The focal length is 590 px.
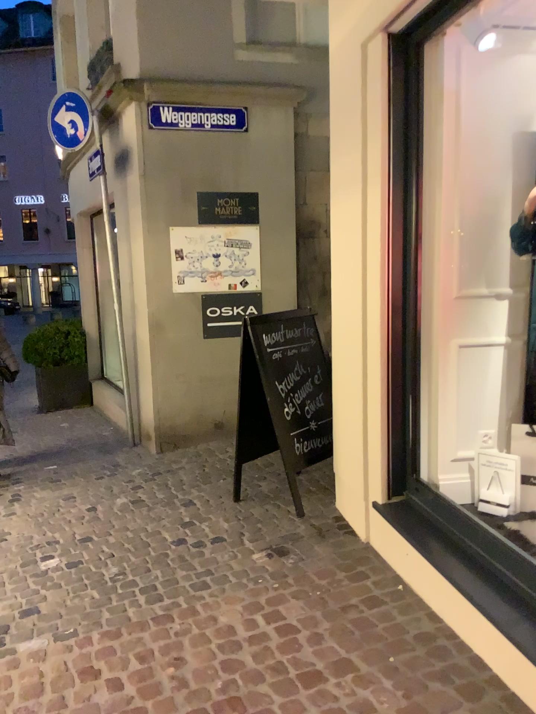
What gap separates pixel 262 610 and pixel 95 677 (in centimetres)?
72

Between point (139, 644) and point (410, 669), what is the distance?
1060 mm

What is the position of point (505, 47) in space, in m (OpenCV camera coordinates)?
(1.08, -1.37, 2.67)

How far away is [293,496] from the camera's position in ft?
11.5

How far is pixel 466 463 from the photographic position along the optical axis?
113 inches

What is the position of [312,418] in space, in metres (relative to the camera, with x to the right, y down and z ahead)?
(0.30, 0.45, 3.81)

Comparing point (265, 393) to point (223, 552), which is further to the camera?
point (265, 393)

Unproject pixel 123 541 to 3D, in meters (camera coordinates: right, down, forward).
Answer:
(-0.82, 1.10, 3.37)

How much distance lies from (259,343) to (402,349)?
103 centimetres

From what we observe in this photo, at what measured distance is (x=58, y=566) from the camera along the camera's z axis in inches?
123

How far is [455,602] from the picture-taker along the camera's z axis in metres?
2.26

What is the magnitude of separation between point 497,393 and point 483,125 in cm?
127

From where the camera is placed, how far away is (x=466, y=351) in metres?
2.86

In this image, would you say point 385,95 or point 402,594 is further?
point 385,95

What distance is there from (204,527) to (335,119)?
2.37 meters

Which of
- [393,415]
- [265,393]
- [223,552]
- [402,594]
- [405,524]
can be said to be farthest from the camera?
[265,393]

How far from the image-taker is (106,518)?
373 centimetres

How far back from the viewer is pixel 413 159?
2746 millimetres

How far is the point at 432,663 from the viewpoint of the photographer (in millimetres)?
2098

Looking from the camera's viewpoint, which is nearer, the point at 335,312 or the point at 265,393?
the point at 335,312

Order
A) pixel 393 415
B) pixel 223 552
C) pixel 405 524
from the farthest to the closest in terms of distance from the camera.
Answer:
pixel 223 552 > pixel 393 415 > pixel 405 524

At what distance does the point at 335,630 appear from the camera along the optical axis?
2.35m

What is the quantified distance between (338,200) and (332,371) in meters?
0.91
